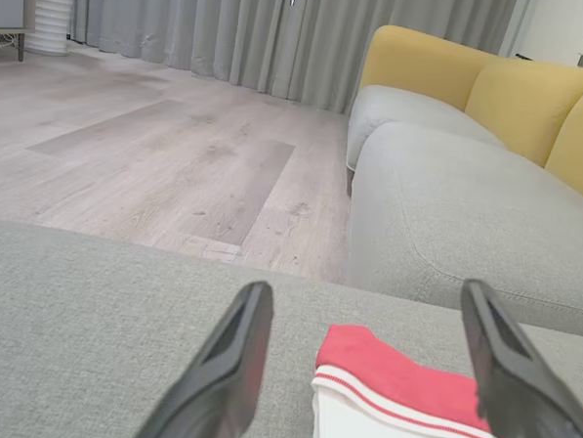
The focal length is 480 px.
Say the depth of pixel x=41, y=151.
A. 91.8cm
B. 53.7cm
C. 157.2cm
C

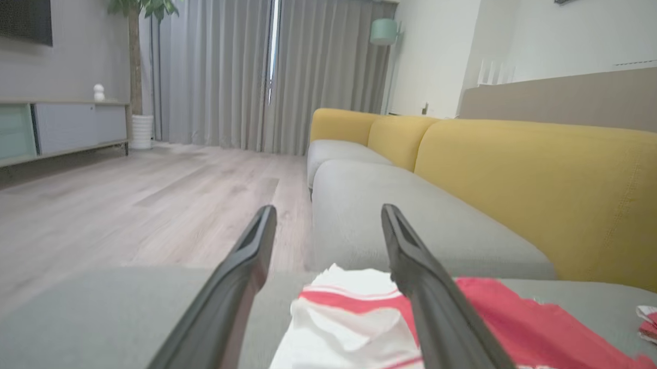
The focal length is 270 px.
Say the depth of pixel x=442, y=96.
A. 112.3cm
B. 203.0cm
B

